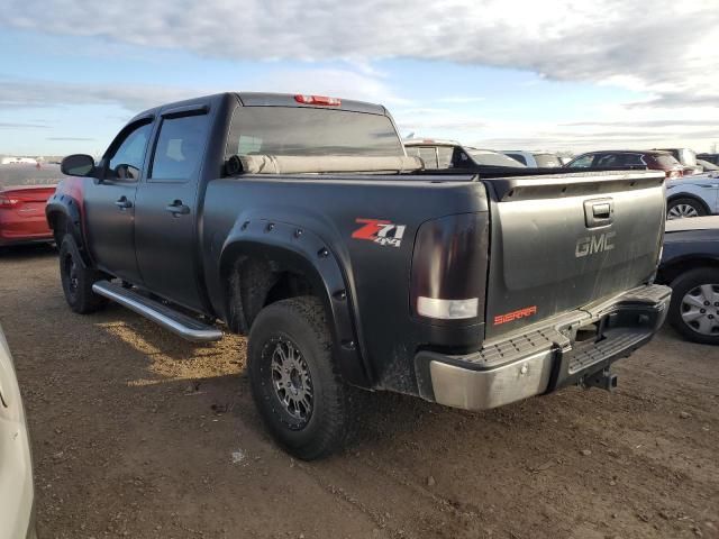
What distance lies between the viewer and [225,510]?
2.74m

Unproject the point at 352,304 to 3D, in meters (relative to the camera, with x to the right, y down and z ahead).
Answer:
(-0.03, 0.16, 2.59)

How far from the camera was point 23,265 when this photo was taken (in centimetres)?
916

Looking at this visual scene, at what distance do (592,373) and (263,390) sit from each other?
68.9 inches

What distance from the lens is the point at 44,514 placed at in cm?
271

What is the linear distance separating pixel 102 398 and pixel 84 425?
0.40 metres

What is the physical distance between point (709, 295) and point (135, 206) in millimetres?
4645

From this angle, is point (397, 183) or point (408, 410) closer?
point (397, 183)

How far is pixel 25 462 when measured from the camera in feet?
5.47

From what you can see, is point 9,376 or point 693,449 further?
point 693,449

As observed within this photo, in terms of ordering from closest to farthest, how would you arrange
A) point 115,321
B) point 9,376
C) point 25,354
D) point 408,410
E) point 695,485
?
point 9,376 → point 695,485 → point 408,410 → point 25,354 → point 115,321

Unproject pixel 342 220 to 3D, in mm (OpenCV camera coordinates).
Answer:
(-78, -220, 2617)

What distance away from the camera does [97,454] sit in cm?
325

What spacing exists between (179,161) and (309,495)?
2405 mm

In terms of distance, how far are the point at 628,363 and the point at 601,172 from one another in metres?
2.14

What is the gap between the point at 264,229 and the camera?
9.90 ft

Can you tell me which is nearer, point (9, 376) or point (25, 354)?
point (9, 376)

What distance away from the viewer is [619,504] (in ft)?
8.94

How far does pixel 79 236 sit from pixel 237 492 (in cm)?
360

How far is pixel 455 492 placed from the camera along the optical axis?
2.86m

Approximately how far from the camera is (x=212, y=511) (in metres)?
2.73

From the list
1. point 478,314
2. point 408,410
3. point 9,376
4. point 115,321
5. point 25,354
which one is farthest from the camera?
point 115,321

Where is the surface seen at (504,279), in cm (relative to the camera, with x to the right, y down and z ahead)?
(60, 4, 241)
